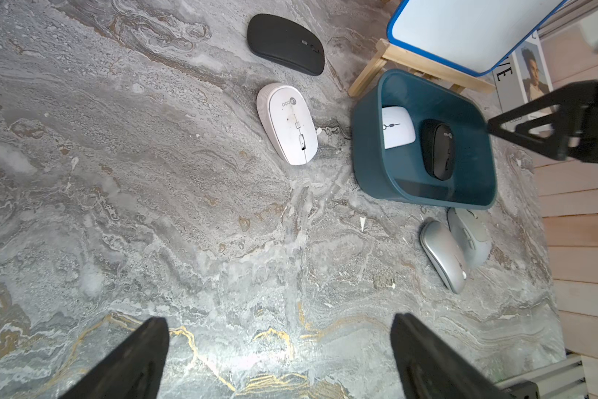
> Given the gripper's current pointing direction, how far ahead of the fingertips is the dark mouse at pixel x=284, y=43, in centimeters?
28.9 centimeters.
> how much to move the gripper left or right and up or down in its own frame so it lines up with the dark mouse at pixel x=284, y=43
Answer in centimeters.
To center the dark mouse at pixel x=284, y=43 on the tool axis, the gripper moves 0.6 centimeters to the right and 9.4 centimeters up.
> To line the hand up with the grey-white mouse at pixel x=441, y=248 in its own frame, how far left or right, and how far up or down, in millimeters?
Shift 242 millimeters to the right and 161 millimeters down.
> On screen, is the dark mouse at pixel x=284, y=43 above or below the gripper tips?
The dark mouse at pixel x=284, y=43 appears above the gripper tips in the image.
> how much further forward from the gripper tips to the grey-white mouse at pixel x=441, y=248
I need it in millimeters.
Estimated 226 millimeters.
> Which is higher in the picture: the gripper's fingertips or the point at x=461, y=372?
In the picture, the gripper's fingertips appear higher than the point at x=461, y=372.
